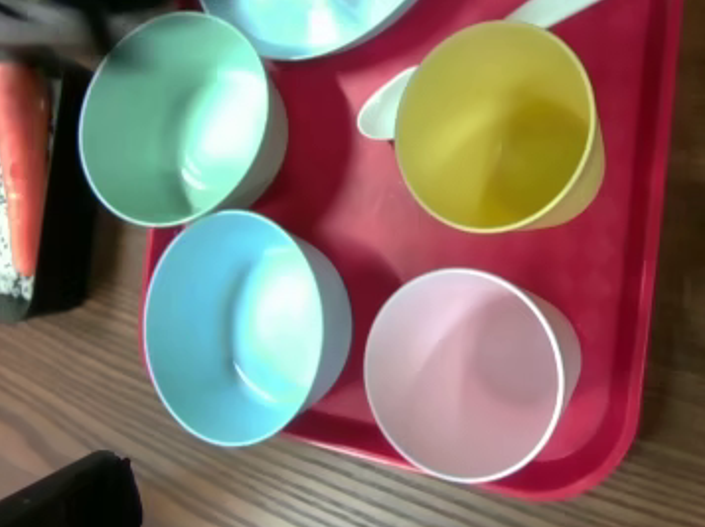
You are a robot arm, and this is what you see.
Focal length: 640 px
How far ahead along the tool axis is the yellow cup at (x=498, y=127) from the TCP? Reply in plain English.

Ignoring sideways offset, the yellow cup at (x=498, y=127) is ahead of the fingertips along the approach axis by 227 mm.

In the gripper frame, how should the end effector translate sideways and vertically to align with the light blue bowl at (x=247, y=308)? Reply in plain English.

The alignment correction needed for the light blue bowl at (x=247, y=308) in gripper coordinates is 110 mm to the left and 117 mm down.

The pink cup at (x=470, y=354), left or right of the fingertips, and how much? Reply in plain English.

To line the gripper up with the pink cup at (x=470, y=354), it needs to move 17 mm to the right.

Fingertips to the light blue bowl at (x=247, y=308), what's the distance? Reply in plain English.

Straight-line range from the fingertips to the light blue bowl at (x=247, y=308): 303 mm.

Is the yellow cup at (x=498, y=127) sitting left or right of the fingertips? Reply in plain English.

To reach the yellow cup at (x=498, y=127), the hand has to go right.

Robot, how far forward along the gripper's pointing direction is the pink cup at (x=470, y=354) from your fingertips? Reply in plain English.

Moving straight along its axis, the tool tip reaches the level of the pink cup at (x=470, y=354) after 182 mm.

